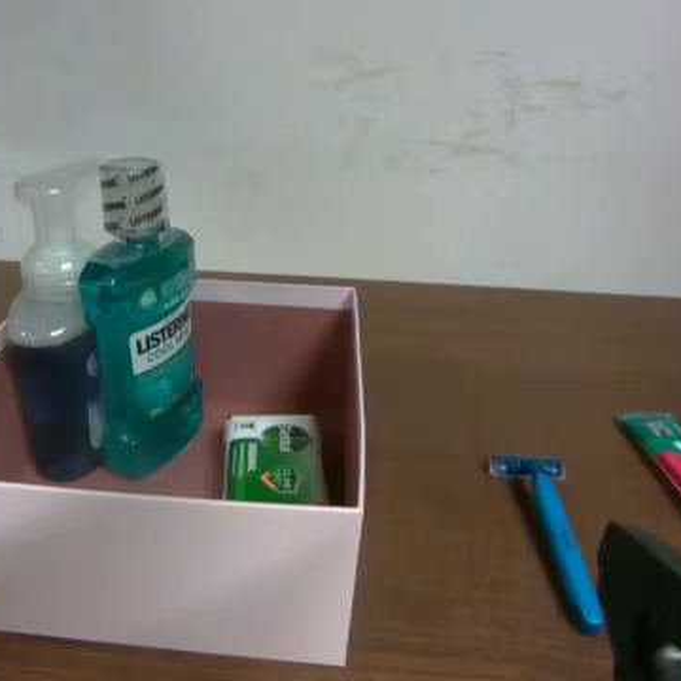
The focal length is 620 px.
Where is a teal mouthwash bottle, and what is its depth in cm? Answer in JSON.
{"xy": [137, 277], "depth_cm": 30.3}
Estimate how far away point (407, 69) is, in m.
0.53
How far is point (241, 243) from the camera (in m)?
0.62
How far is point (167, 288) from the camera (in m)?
0.32
